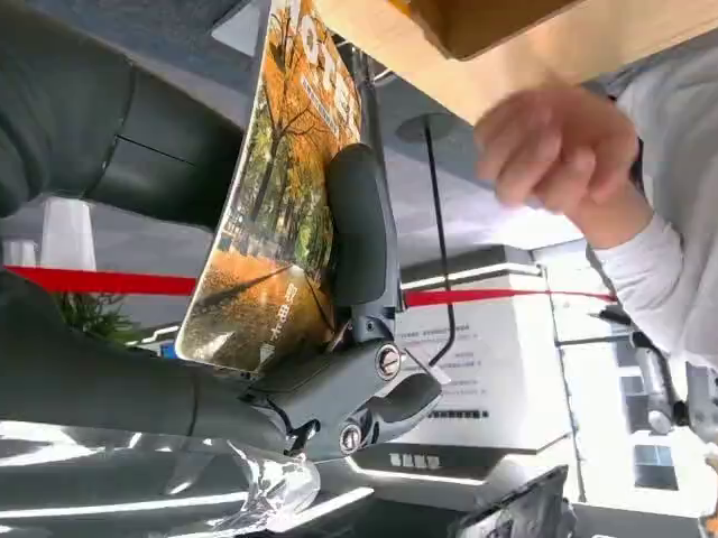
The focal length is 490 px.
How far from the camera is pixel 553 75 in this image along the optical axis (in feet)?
1.73

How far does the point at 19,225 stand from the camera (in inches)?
108.50

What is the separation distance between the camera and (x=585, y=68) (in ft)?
1.71

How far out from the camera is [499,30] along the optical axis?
0.718 ft

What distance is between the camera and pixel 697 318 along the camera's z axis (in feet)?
2.13

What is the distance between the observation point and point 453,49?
0.768ft
